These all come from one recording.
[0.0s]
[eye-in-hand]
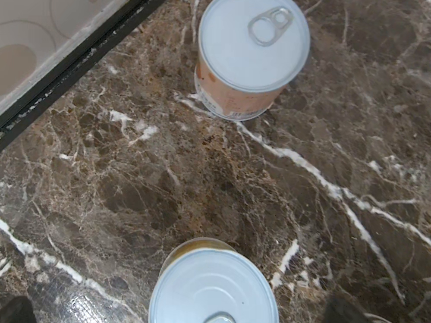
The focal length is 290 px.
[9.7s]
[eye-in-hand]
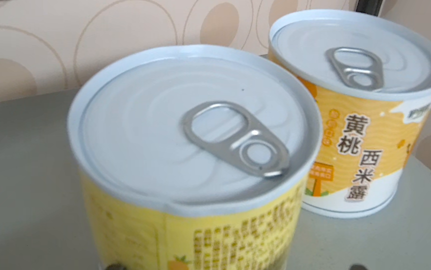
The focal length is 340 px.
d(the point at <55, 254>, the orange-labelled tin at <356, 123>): 12 cm
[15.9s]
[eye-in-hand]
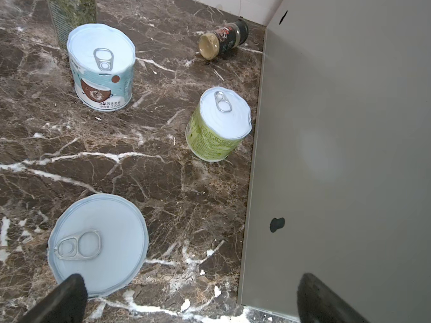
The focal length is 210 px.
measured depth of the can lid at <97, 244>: 16 cm
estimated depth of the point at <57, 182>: 22 cm
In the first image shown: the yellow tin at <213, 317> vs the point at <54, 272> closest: the yellow tin at <213, 317>
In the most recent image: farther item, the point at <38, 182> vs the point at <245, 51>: the point at <245, 51>
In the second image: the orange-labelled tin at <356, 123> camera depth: 12 cm
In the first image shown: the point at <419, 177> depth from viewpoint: 27 cm
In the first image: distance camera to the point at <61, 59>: 29 cm
